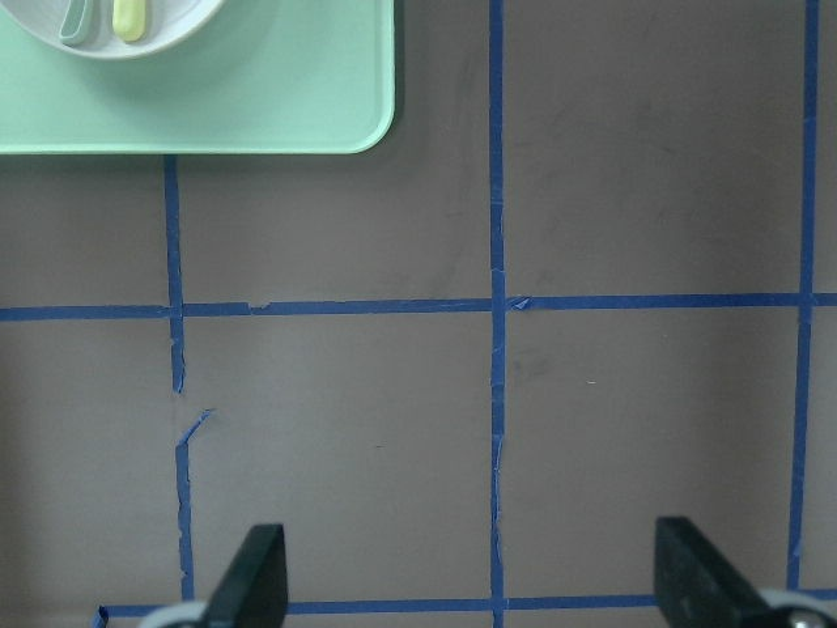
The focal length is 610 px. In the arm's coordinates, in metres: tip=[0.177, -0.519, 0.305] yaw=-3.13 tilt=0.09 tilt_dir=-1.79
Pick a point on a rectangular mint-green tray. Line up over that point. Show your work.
Rectangular mint-green tray: pixel (280, 75)
Where the gripper would land: (432, 386)
Offset right in the picture ~ -0.105 m
Offset up in the picture ~ 0.231 m
Picture right, in the arm's axes = (cos(yaw), sin(yaw)) = (cos(-3.13), sin(-3.13)) = (-1.000, -0.012)
Picture up, in the arm's axes = (-sin(yaw), cos(yaw)) = (0.012, -1.000)
Move = offset right * picture right + offset up * picture up = -0.105 * (-1.000, -0.012) + 0.231 * (0.012, -1.000) = (0.108, -0.230) m
Goal = tip + move = (0.177, -0.519) + (0.108, -0.230) = (0.285, -0.749) m
Distance to move = sqrt(0.108**2 + (-0.230)**2) = 0.254 m
Lined up before moving (within 0.02 m)? 0.254 >= 0.02, so no
